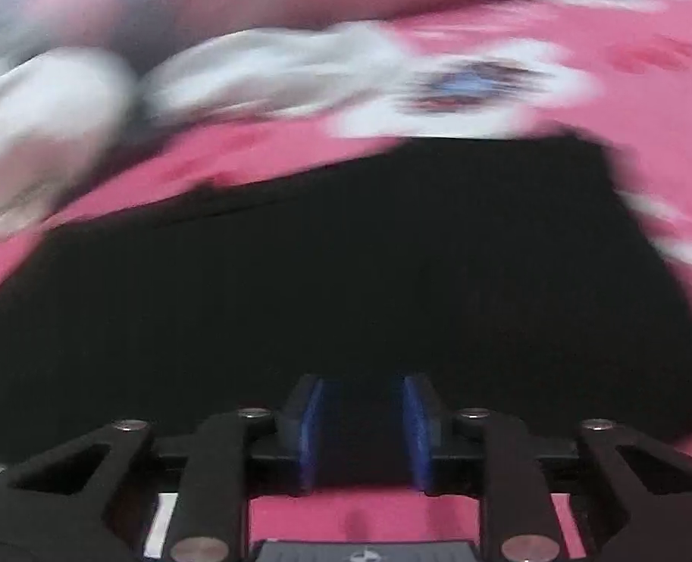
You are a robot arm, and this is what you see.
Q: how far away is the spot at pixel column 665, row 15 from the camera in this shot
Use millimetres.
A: approx. 590 mm
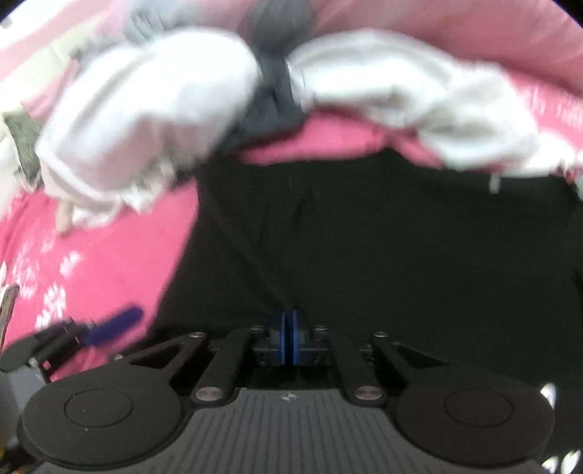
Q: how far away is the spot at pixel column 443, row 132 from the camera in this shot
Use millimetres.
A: approx. 212 mm
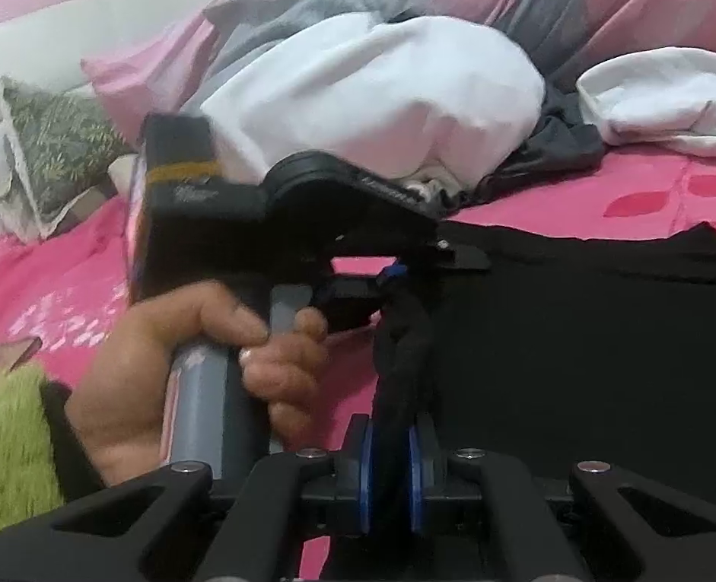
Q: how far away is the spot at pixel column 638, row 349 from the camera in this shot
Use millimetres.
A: approx. 243 mm
